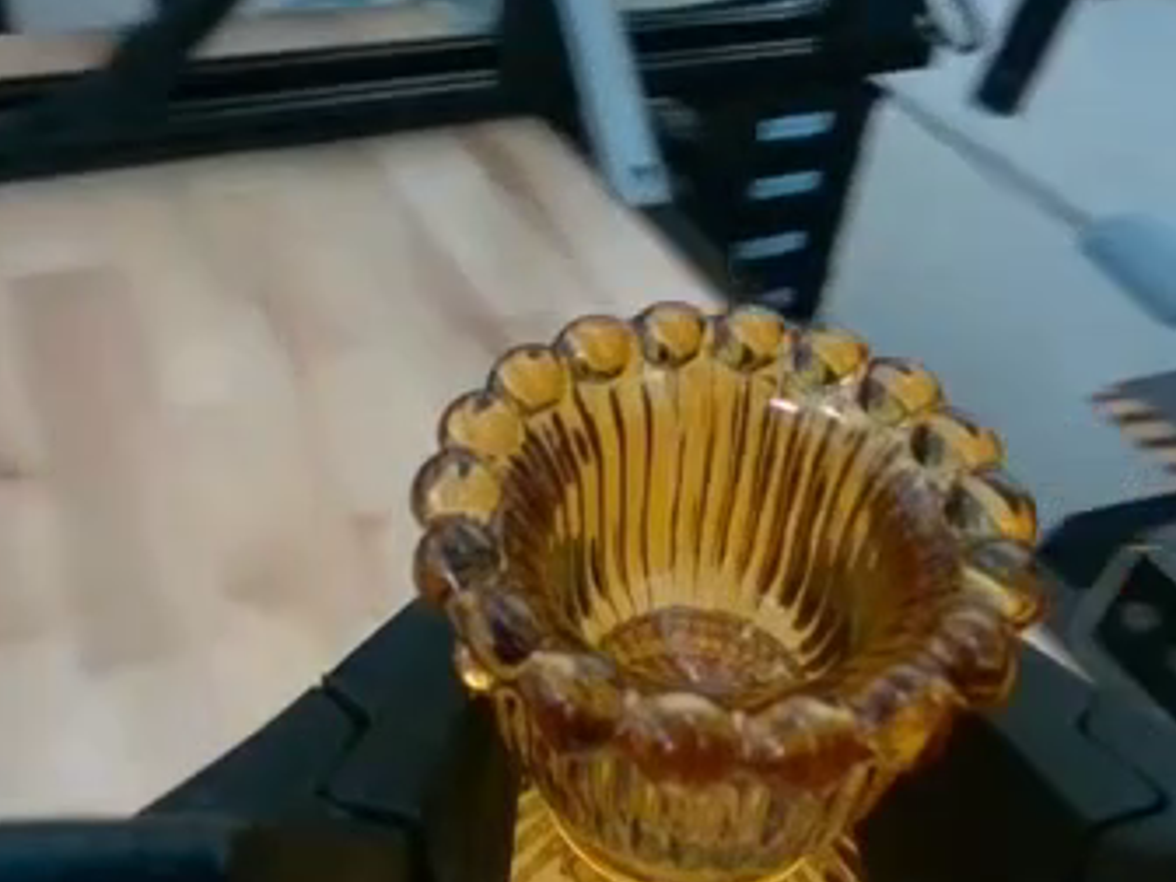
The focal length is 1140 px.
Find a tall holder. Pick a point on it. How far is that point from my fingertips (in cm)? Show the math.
Where the fingertips would meet: pixel (675, 595), depth ≈ 11.0 cm
Tall holder: pixel (726, 572), depth ≈ 9.1 cm
Ahead = object depth - fingertip depth = 9.1 - 11.0 = -1.9 cm
Right of the fingertips ≈ 0.2 cm
Down from the fingertips ≈ -0.5 cm
Total distance = sqrt(ahead^2 + right^2 + down^2) = sqrt((-1.9)^2 + 0.2^2 + (-0.5)^2) = 2.0 cm
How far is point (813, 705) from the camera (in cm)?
6.6
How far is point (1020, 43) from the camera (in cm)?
64.8
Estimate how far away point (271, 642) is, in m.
0.33
